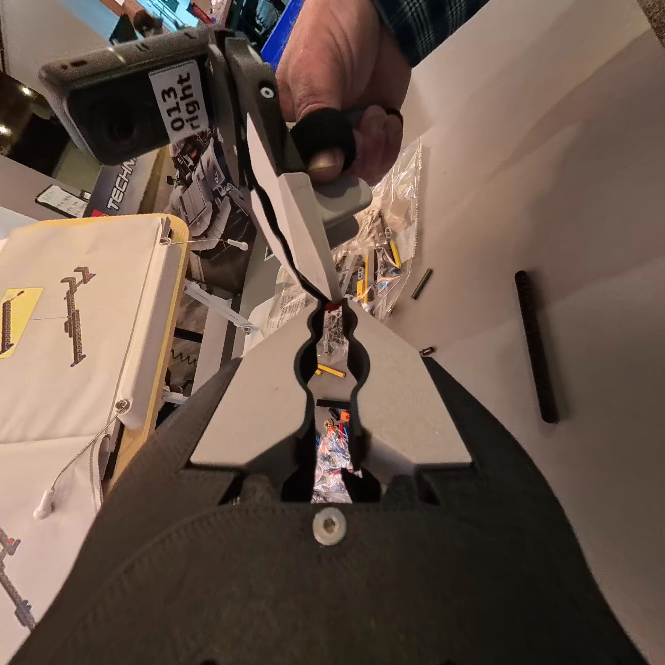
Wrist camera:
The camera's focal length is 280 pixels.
depth reading for the black axle at pixel x=536, y=345 (mm): 181
the instruction booklet at pixel x=79, y=324 distance from viewpoint (mm): 285
dist the instruction booklet at pixel x=79, y=324 to the black axle at pixel x=536, y=345 (mm): 405
camera range to point x=23, y=24 (mm): 3892
camera-to-point x=439, y=122 distance (mm): 303
point x=471, y=75 depth (mm): 289
depth reading for point x=317, y=207 (mm): 136
